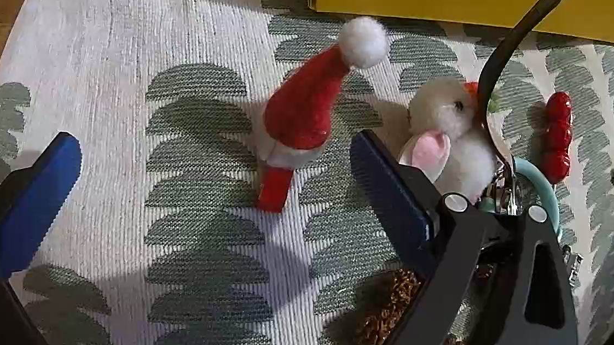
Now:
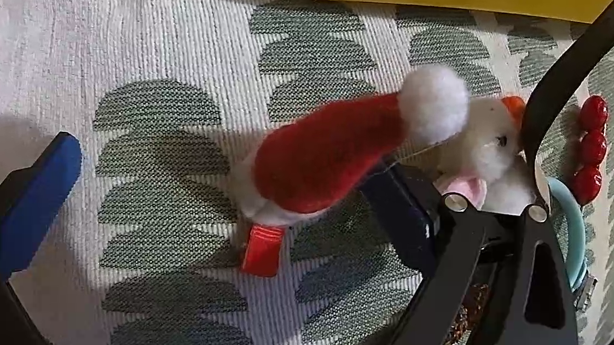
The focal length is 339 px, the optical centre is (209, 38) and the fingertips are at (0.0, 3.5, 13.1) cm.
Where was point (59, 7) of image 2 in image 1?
[117, 11]
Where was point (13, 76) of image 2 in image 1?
[71, 63]
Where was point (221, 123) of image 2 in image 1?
[246, 94]
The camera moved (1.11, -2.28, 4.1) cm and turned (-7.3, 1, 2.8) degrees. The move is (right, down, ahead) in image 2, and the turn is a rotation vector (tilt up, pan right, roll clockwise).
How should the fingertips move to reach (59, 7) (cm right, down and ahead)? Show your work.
In image 1: (117, 11)
Lens distortion: too large to triangulate
Estimated depth ~ 14.4 cm
Right of the camera ~ -6.8 cm
Down from the camera ~ -1.4 cm
From the fingertips = (right, down, depth) - fingertips = (-6.8, -1.4, 14.4) - (0.0, 3.5, 13.1) = (-6.8, -4.9, 1.3) cm
Between the fingers? no
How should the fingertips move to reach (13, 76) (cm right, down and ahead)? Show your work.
In image 1: (71, 63)
Lens distortion: too large to triangulate
Estimated depth ~ 13.7 cm
Right of the camera ~ -9.1 cm
Down from the camera ~ 1.8 cm
From the fingertips = (right, down, depth) - fingertips = (-9.1, 1.8, 13.7) - (0.0, 3.5, 13.1) = (-9.1, -1.7, 0.6) cm
Between the fingers? no
